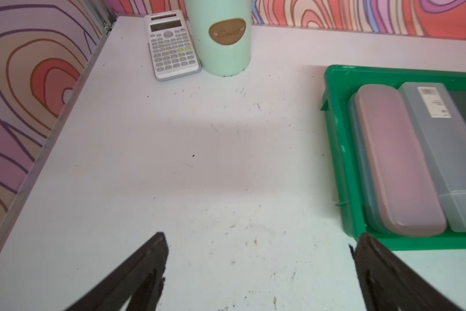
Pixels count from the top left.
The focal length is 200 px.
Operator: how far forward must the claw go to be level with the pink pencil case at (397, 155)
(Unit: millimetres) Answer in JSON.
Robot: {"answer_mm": 174}
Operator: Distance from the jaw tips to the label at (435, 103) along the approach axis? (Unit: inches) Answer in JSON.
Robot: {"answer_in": 9.2}
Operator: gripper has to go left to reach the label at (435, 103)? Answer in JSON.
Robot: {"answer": false}
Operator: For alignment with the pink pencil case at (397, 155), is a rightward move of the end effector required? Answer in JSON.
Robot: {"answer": true}
